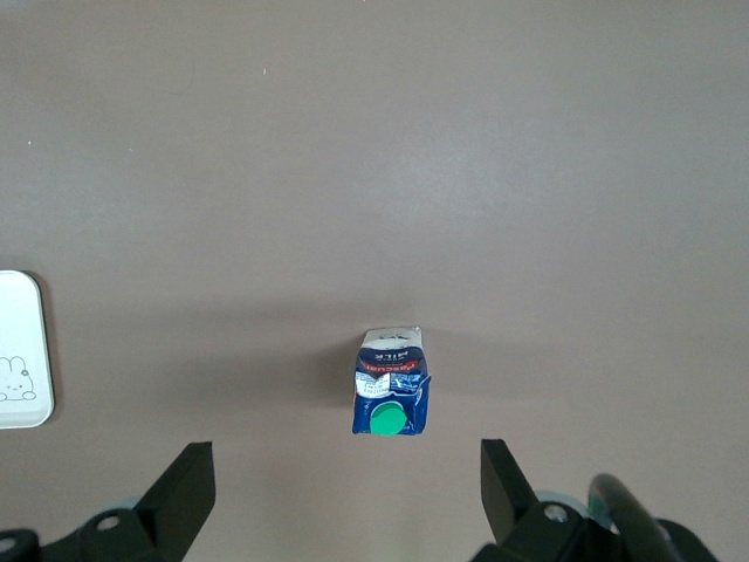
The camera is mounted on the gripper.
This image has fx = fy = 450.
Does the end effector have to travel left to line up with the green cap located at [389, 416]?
No.
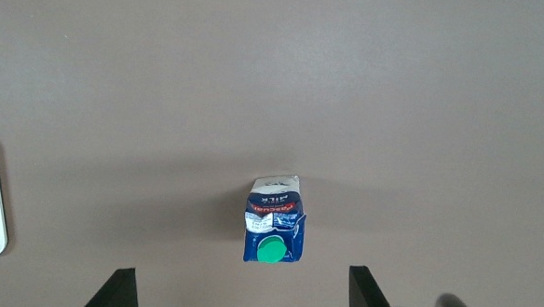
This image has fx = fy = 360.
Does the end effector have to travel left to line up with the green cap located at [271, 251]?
No.
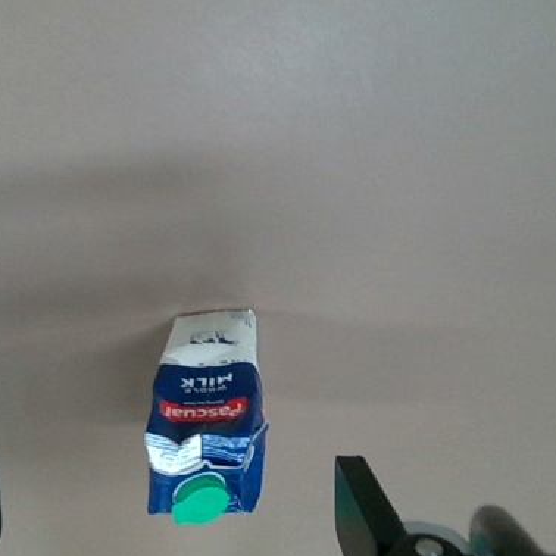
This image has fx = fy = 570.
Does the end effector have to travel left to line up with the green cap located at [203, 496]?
No.
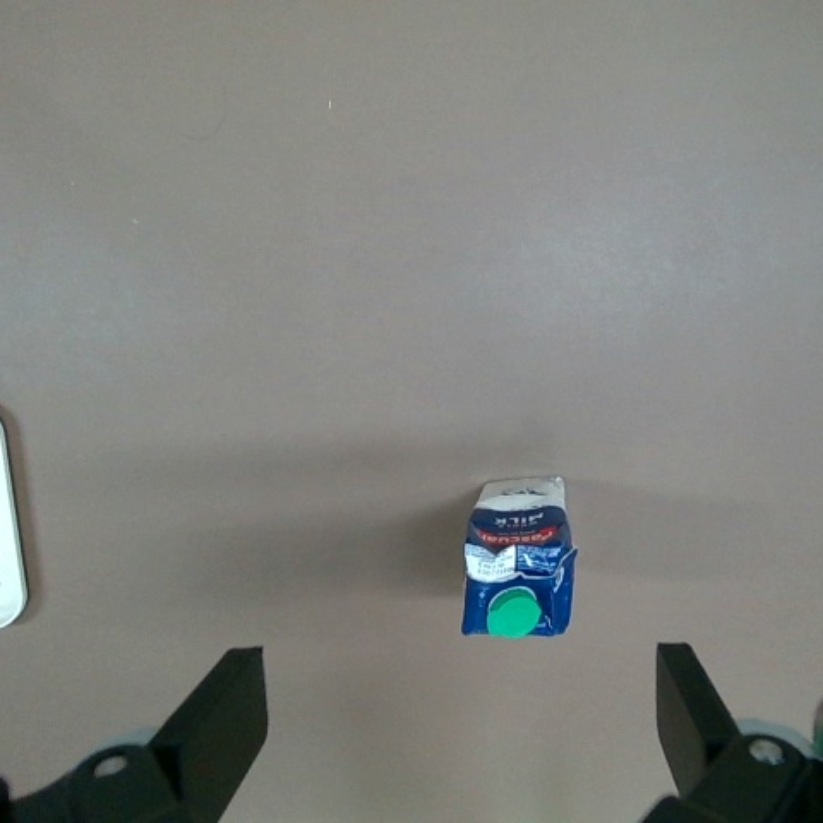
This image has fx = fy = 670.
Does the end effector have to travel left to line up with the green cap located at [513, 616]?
No.
